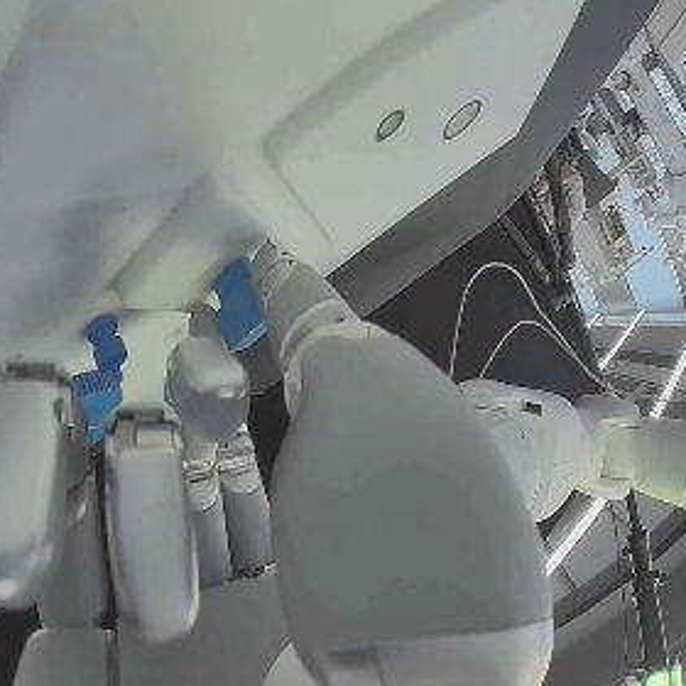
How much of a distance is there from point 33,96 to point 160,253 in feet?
0.203

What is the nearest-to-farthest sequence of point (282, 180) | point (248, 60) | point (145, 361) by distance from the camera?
point (248, 60) < point (282, 180) < point (145, 361)

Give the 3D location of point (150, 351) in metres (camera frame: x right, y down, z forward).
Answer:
(-0.108, 0.002, 0.164)

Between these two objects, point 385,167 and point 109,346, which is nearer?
point 109,346

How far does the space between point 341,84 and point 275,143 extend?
0.025 meters

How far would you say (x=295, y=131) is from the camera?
95mm

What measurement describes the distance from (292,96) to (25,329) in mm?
107

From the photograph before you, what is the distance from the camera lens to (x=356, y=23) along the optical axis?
0.076 m

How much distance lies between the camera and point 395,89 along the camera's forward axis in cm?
9.8

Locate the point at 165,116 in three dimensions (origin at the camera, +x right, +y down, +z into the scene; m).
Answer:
(-0.040, -0.045, 0.064)

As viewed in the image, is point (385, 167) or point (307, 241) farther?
point (307, 241)

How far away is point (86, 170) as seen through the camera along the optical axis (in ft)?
0.192

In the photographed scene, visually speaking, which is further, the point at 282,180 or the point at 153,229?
the point at 282,180

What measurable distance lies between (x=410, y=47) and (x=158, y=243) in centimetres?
9.5

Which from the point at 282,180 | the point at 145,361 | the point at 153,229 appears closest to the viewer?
the point at 153,229

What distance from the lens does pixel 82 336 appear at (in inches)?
4.23

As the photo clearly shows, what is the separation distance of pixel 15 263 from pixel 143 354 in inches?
4.29

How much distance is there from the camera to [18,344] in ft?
0.260

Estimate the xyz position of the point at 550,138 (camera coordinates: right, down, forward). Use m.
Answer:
(0.228, -0.178, 0.303)

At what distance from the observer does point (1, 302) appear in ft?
0.202

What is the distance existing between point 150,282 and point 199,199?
3.1cm

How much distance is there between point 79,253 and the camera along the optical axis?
7.6 centimetres

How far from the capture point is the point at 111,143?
5.9 centimetres
